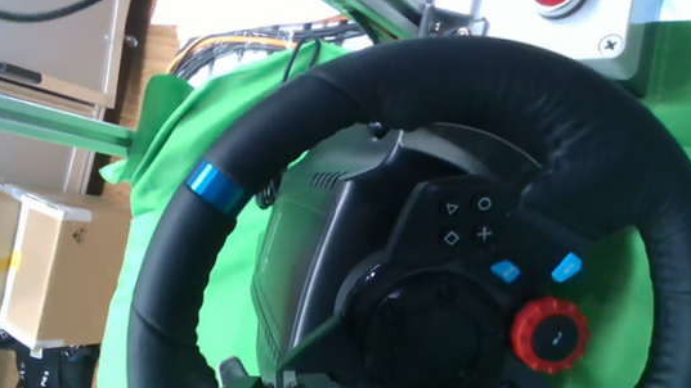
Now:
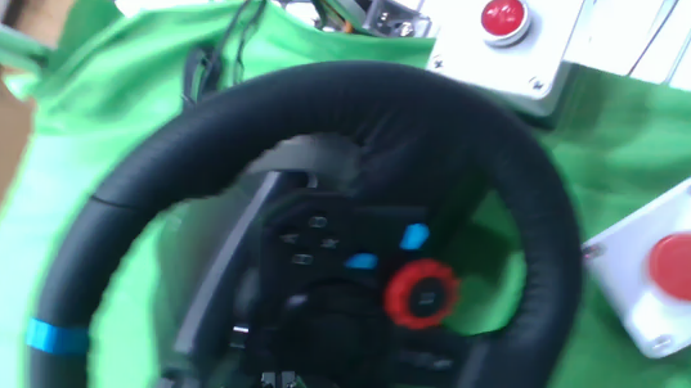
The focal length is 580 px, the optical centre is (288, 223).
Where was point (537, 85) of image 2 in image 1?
[609, 44]
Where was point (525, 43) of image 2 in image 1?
[586, 6]
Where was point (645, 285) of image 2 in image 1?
out of view
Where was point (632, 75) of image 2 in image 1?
out of view
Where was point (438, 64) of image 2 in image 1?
hidden
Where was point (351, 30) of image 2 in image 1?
hidden
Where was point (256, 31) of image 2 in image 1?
hidden
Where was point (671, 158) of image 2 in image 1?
out of view
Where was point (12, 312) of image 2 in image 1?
out of view
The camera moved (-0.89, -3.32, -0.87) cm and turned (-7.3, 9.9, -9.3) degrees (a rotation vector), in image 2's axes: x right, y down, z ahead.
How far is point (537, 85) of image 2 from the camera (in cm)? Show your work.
In image 1: (609, 44)
Lens distortion: small
With the camera's turn undone = (609, 44) rotated by (7.3, -9.9, 9.3) degrees = (527, 23)
Shift in y = 23 − 85 = -62 px
Pixels from centre = 23 − 223 = -200 px
Depth = (focal length × move down − pixels from centre × move ahead) ÷ shift = (580 × (-3.32) − (-200) × (-0.87)) ÷ (-62) = (-1925.6 − 174) ÷ (-62) = -2099.6 ÷ (-62) = 33.9 cm
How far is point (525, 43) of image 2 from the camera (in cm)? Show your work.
In image 1: (586, 6)
Lens distortion: small
With the camera's turn undone = (586, 6) rotated by (7.3, -9.9, 9.3) degrees = (515, -19)
Shift in y = -19 − 43 = -62 px
Pixels from centre = -19 − 223 = -242 px
Depth = (focal length × move down − pixels from centre × move ahead) ÷ shift = (580 × (-3.32) − (-242) × (-0.87)) ÷ (-62) = (-1925.6 − 210.54) ÷ (-62) = -2136.14 ÷ (-62) = 34.5 cm
